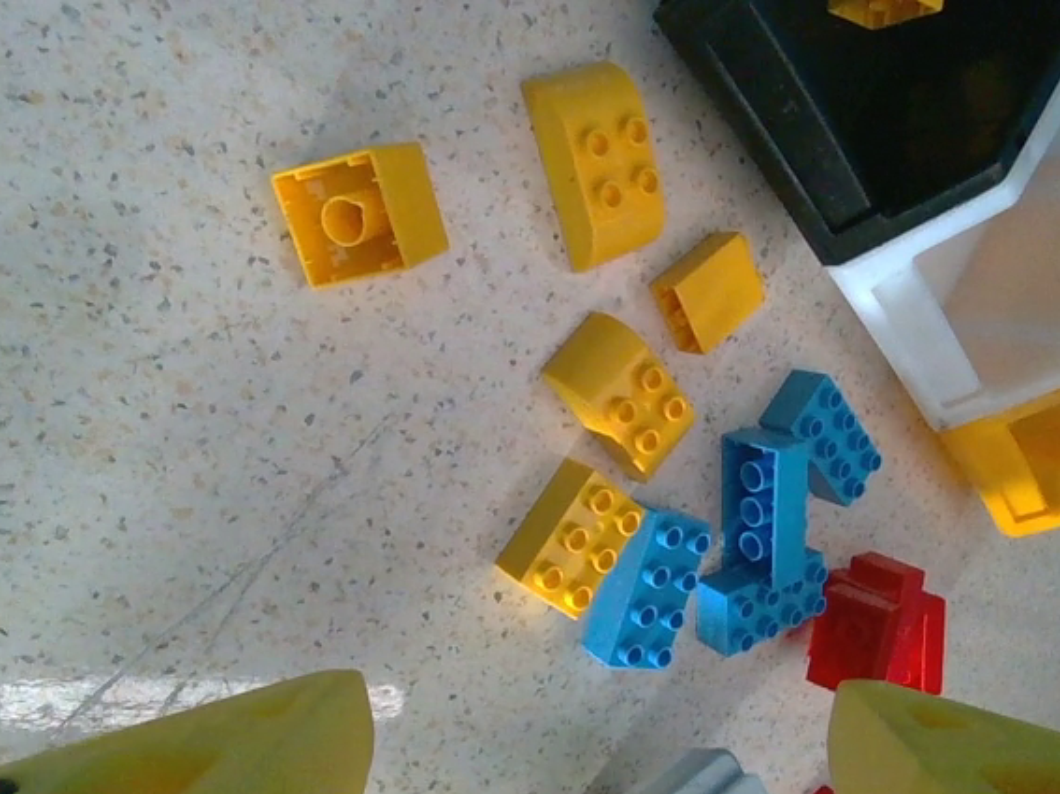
Image-space vertical direction needed to move the yellow lego @ (591, 126) onto the studded blue brick @ (810, 411): up or down?
=> down
Tell me whether the yellow lego @ (591, 126) is left or right of the studded blue brick @ (810, 411) in the image.
=> left
Does the yellow brick @ (582, 522) span less than 2 inches in width?
=> yep
Picture-wise, is the yellow lego @ (591, 126) up or down from the yellow brick @ (582, 522)?
=> up
